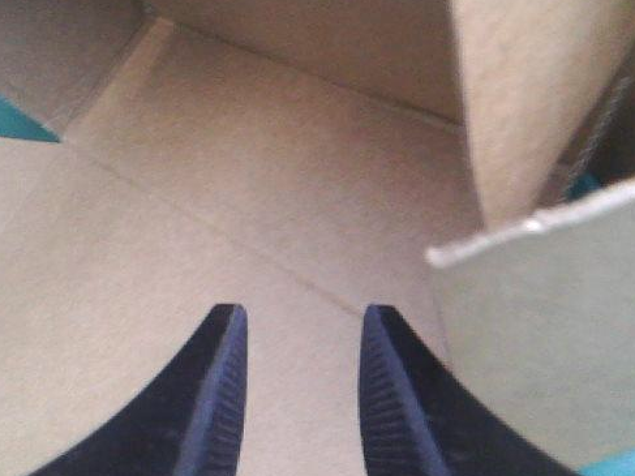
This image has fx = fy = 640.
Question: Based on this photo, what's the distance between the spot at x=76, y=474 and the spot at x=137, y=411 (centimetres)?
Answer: Around 1.5 cm.

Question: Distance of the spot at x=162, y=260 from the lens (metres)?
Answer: Around 0.340 m.

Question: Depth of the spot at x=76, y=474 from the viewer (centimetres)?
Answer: Around 6.8 cm.

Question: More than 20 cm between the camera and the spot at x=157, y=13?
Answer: Yes.

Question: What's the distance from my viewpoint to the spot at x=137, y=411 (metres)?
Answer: Around 0.083 m.

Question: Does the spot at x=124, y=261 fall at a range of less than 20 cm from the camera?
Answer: No.

